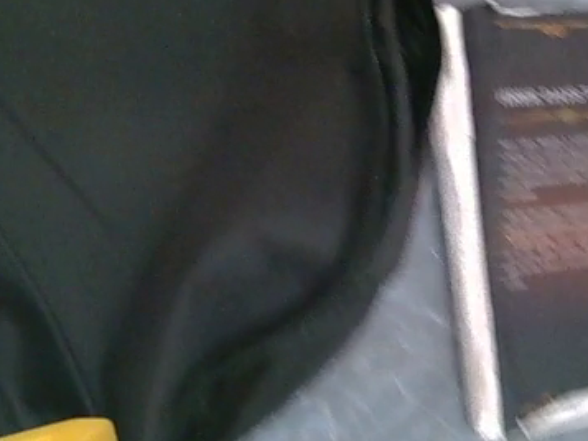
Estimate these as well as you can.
1. I'd like the distance from the camera to the black book at pixel (x=587, y=226). Use a full sentence.
Judging by eye, the black book at pixel (x=587, y=226) is 32.1 centimeters from the camera.
2. Straight-line distance, the black book at pixel (x=587, y=226) to the spot at pixel (x=394, y=338)? Use a full sentence.
The distance of the black book at pixel (x=587, y=226) from the spot at pixel (x=394, y=338) is about 11.6 centimeters.
3. Is the spot at pixel (x=490, y=120) less than 70 centimeters from the camera?
yes
4. Is distance camera to the spot at pixel (x=432, y=311) smaller than 20 centimeters?
no
5. Find the depth of the spot at pixel (x=394, y=338). Use a full sentence.
Judging by eye, the spot at pixel (x=394, y=338) is 31.6 centimeters from the camera.
6. Give me the range from the camera to the spot at pixel (x=440, y=269). Use a full sentence.
The range from the camera to the spot at pixel (x=440, y=269) is 32.2 centimeters.
